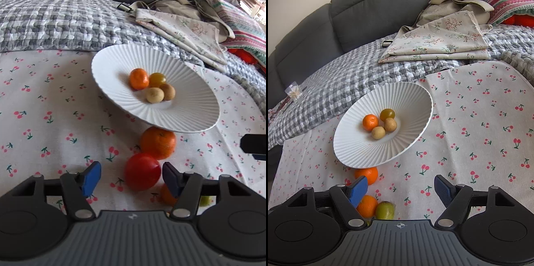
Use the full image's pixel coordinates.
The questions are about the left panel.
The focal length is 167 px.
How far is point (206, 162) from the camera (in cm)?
21.7
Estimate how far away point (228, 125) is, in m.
0.298
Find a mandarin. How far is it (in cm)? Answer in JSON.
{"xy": [139, 78], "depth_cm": 24.5}
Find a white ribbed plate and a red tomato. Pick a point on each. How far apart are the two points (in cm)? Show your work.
White ribbed plate: at (112, 65), depth ≈ 25.4 cm
Red tomato: at (142, 172), depth ≈ 15.3 cm
Offset across the image ≈ 14.7 cm
Depth offset = 25.4 - 15.3 = 10.1 cm
Straight-line distance = sqrt(offset across the image^2 + depth offset^2) = sqrt(14.7^2 + 10.1^2) = 17.8 cm
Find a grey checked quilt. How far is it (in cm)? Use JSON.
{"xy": [34, 25], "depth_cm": 24.5}
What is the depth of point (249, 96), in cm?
37.2
